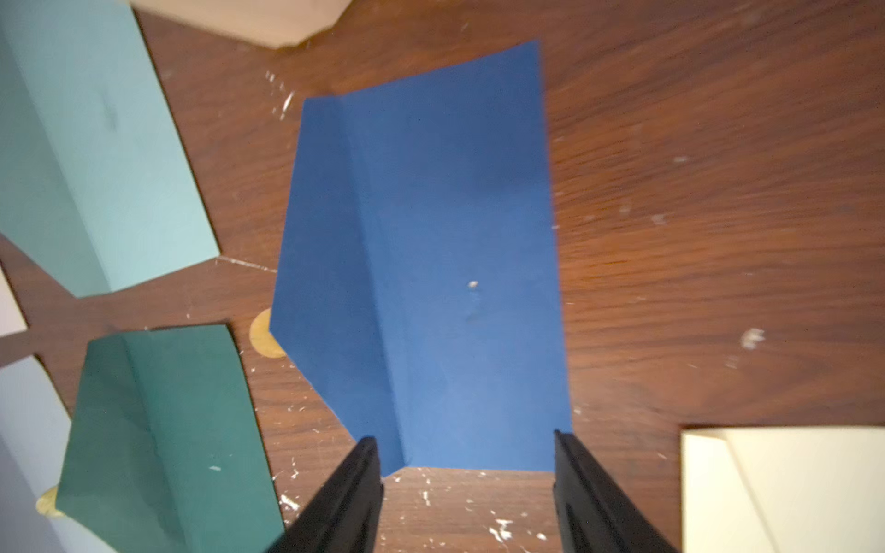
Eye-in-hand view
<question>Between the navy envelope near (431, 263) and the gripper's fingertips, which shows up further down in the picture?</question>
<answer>The gripper's fingertips</answer>
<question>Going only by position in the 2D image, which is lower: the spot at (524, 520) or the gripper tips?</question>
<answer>The spot at (524, 520)</answer>
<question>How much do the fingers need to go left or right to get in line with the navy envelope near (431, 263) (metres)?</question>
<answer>Left 0.012 metres</answer>
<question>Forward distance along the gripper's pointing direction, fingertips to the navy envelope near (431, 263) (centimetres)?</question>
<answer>Roughly 10.7 centimetres</answer>
